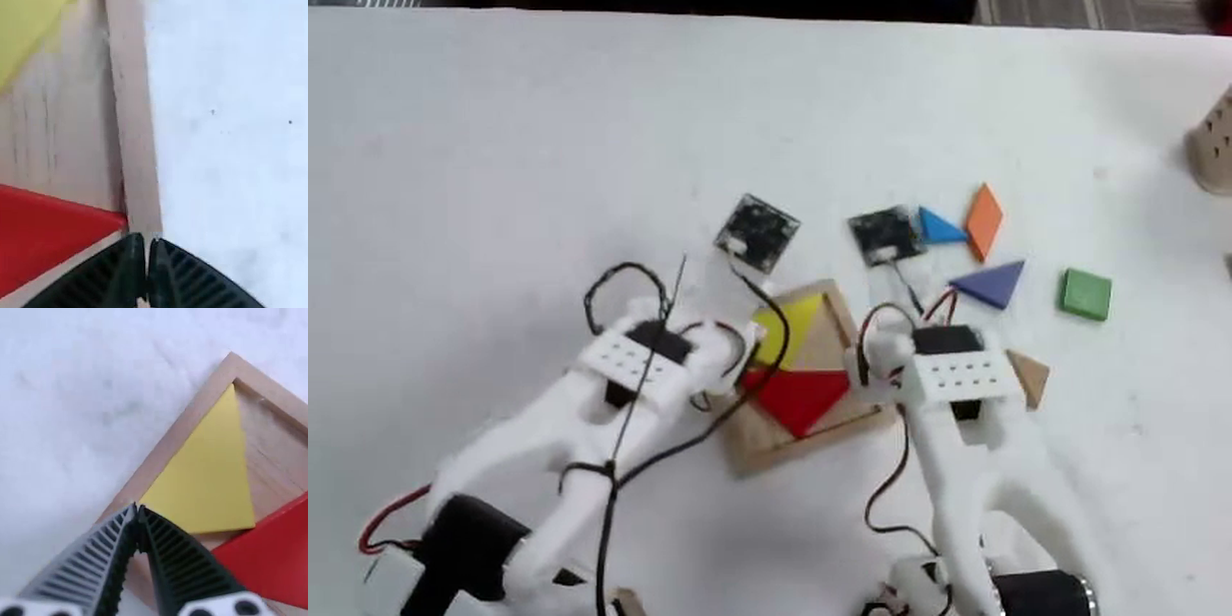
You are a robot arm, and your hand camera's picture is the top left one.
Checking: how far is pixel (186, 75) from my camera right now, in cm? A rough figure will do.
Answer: Roughly 15 centimeters.
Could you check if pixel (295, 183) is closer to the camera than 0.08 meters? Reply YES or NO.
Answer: NO
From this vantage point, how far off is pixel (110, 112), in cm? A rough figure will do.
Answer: Approximately 14 centimeters.
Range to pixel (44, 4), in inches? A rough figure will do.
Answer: About 5 inches from the camera.
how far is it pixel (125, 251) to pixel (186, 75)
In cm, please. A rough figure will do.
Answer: approx 6 centimeters
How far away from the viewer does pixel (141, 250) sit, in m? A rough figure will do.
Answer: The depth is 0.13 meters.
